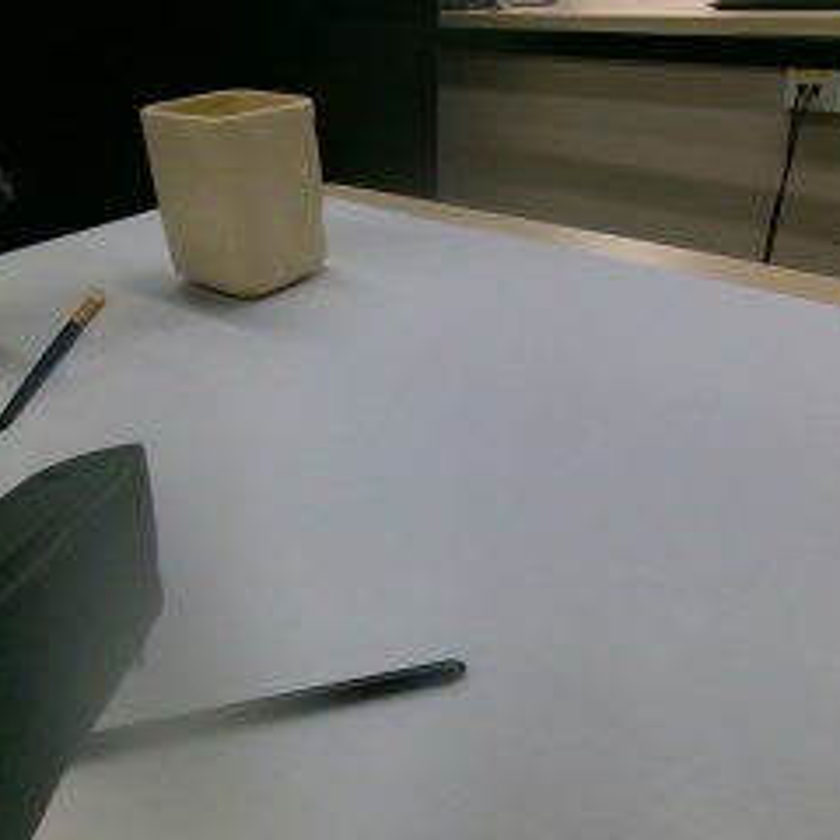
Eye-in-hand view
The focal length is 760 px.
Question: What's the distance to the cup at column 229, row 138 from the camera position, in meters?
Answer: It's about 0.422 meters away.

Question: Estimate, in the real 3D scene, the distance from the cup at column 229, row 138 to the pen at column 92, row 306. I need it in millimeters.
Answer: Somewhere around 138 millimeters.

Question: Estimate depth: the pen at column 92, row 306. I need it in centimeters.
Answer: About 46.8 centimeters from the camera.

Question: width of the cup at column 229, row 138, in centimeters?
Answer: The cup at column 229, row 138: about 10.1 centimeters.

